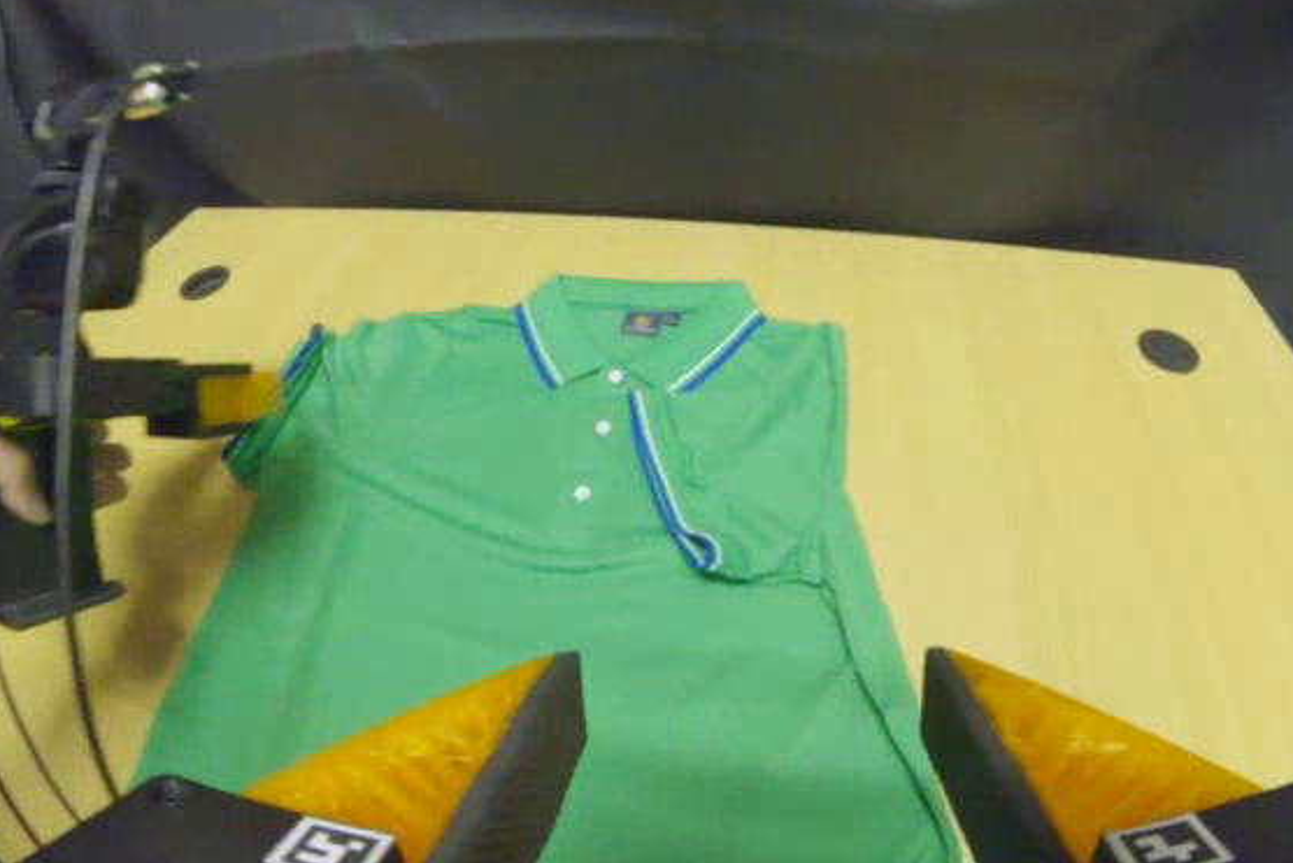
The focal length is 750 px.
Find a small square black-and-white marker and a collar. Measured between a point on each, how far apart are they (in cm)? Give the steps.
Small square black-and-white marker: at (324, 852), depth ≈ 5.8 cm
Collar: at (570, 352), depth ≈ 51.1 cm
Offset in the image plane ≈ 9.6 cm
Depth offset = 51.1 − 5.8 = 45.3 cm
Distance = √(offset in the image plane² + depth offset²) = √(9.6² + 45.3²) = 46.3 cm
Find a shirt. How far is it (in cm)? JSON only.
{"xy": [540, 473], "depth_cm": 42.4}
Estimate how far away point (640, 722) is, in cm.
29.5
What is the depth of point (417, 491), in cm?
40.2
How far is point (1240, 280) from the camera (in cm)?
62.9
